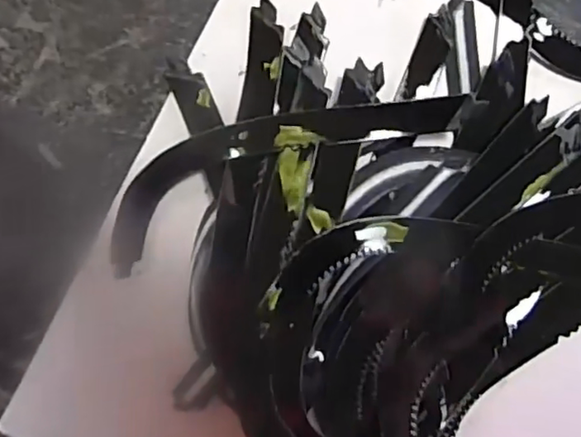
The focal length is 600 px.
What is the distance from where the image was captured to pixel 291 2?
1.006 feet

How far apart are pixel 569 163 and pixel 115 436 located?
27.8cm

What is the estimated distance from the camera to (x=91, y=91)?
328 mm

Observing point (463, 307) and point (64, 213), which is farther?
point (64, 213)

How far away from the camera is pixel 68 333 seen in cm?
34.2

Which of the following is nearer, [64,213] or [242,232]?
[242,232]

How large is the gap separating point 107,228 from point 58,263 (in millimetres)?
34

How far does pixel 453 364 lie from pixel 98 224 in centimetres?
19.9

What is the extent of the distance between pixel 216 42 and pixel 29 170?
120mm

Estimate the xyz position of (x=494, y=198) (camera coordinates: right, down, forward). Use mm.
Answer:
(106, -11, 298)

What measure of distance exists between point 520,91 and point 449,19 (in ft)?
0.172

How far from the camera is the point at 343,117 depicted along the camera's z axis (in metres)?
0.296

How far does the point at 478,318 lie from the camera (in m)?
0.304

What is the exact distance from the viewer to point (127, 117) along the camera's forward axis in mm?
327

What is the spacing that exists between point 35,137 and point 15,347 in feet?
0.366

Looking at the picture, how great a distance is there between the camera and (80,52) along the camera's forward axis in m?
0.328

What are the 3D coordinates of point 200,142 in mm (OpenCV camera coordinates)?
(-44, -40, 317)

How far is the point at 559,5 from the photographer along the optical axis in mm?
295

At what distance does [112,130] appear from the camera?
0.328 meters

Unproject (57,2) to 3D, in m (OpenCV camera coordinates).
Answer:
(-0.119, -0.114, 0.326)
